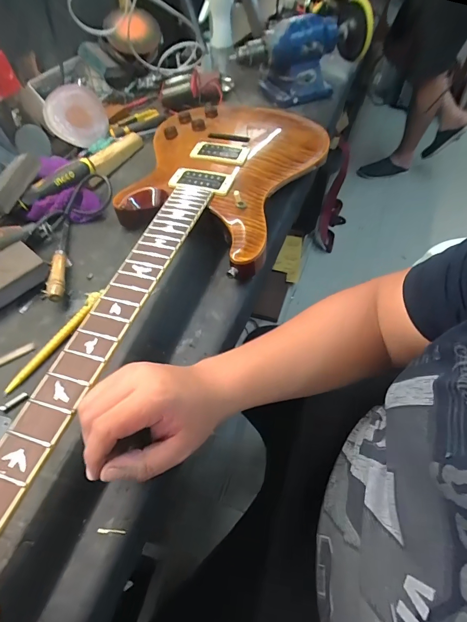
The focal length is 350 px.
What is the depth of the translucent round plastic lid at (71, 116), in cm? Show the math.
Edges: (43, 117), (108, 118)
Actual size parallel to the image plane ≈ 12.3 cm
Apparent size = √((108 − 43)² + (118 − 117)²) = 65 px
Distance = focal length × actual size / apparent size = 350 × 12.3 / 65 = 66.2 cm
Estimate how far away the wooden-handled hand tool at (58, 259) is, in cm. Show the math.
Edges: (64, 220), (57, 301)
Actual size parallel to the image plane ≈ 11.7 cm
Apparent size = √((64 − 57)² + (301 − 220)²) = 81 px
Distance = focal length × actual size / apparent size = 350 × 11.7 / 81 = 50.6 cm
